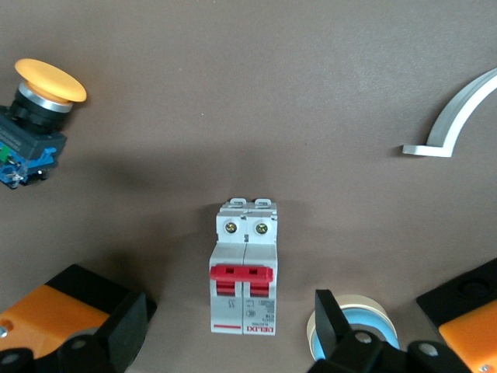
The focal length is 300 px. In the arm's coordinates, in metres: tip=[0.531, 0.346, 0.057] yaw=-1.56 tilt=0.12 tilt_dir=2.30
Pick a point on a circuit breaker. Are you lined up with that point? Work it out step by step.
Circuit breaker: at (245, 268)
Spot straight below the gripper: (230, 297)
Offset right in the image ≈ 0.008 m
Offset up in the image ≈ 0.021 m
Image right, in the arm's axes = (cos(yaw), sin(yaw)) = (cos(-1.56), sin(-1.56)) = (0.011, -1.000)
Image up, in the arm's axes = (-sin(yaw), cos(yaw)) = (1.000, 0.011)
Move = offset right · image right + offset up · image up = 0.008 · (0.011, -1.000) + 0.021 · (1.000, 0.011) = (0.021, -0.008) m
Goal = tip + move = (0.531, 0.346) + (0.021, -0.008) = (0.552, 0.338) m
Length of the move = √(0.021² + (-0.008)²) = 0.022 m
Lined up (within 0.02 m)? 0.022 ≥ 0.02, so no
